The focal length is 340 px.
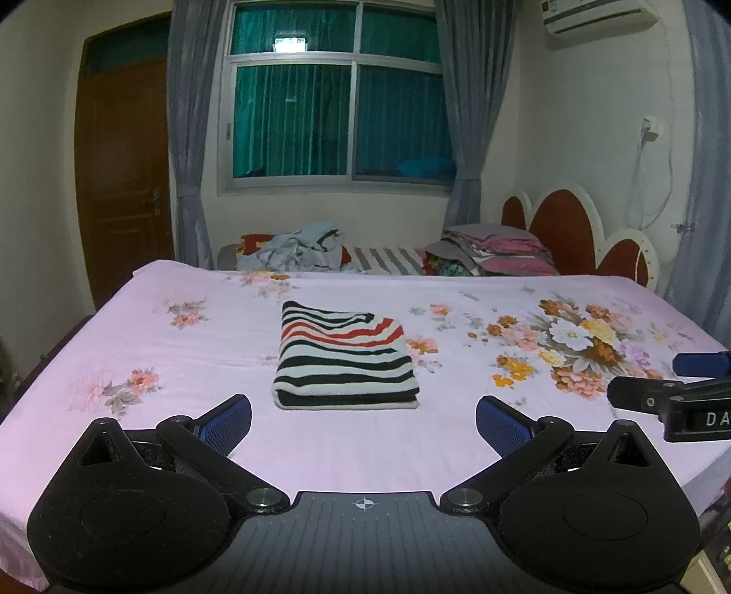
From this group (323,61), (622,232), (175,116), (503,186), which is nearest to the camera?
(622,232)

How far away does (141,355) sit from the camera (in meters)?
0.54

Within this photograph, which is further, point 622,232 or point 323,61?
point 323,61

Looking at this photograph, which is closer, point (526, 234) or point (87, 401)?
point (87, 401)

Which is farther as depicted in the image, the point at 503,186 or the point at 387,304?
the point at 503,186

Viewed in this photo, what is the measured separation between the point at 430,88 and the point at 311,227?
1348mm

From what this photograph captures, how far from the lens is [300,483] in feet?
1.16

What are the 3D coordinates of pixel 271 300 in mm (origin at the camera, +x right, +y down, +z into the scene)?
(-228, 8, 809)

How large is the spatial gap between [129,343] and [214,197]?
70.30 inches

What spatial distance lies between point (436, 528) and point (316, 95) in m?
2.43

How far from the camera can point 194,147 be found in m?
1.82

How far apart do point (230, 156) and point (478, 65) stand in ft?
5.98

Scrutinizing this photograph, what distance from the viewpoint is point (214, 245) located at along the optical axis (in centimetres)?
217.5

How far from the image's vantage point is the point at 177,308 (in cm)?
71.4

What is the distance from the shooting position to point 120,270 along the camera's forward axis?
6.832ft

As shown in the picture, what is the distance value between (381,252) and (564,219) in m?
1.18

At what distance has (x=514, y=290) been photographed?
98.3 centimetres

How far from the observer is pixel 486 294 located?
36.88 inches

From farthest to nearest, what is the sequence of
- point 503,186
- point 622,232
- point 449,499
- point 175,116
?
point 503,186 > point 175,116 > point 622,232 > point 449,499

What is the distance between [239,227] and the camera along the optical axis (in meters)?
2.17

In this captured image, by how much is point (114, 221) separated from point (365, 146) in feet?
6.17

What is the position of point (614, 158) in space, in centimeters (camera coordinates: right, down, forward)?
(130.1, -74.9, 133.9)

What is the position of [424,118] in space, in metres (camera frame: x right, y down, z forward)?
(0.417, -1.273, 2.190)
